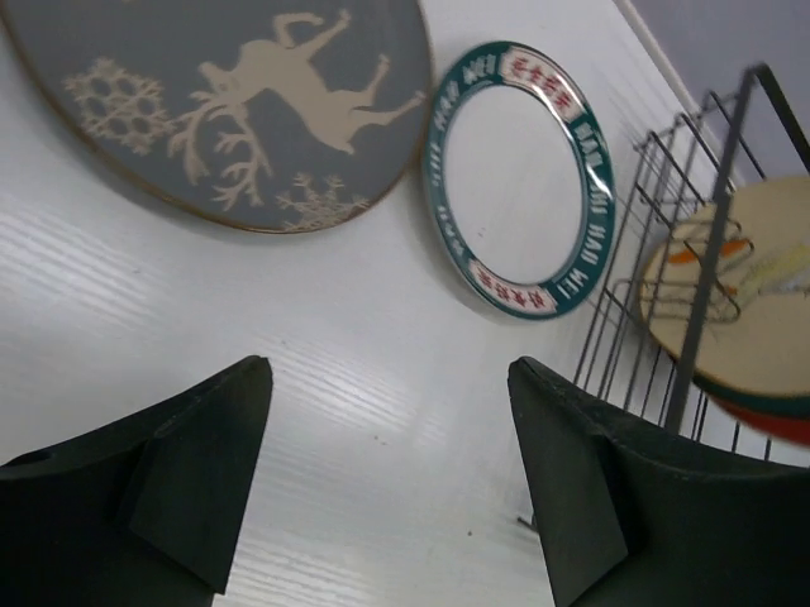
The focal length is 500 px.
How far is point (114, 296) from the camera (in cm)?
22.1
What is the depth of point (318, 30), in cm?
27.7
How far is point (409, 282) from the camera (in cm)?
31.4
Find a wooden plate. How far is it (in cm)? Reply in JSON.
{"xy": [754, 344], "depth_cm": 37.2}
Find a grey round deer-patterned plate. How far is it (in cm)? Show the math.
Pixel: (268, 116)
Opposite edges: (63, 116), (427, 116)
Span in pixels = 427 - 63 = 364 px
Real span ≈ 18.8 cm
Distance from the camera = focal length · real span / span in pixels = 500 · 18.8 / 364 = 25.8 cm
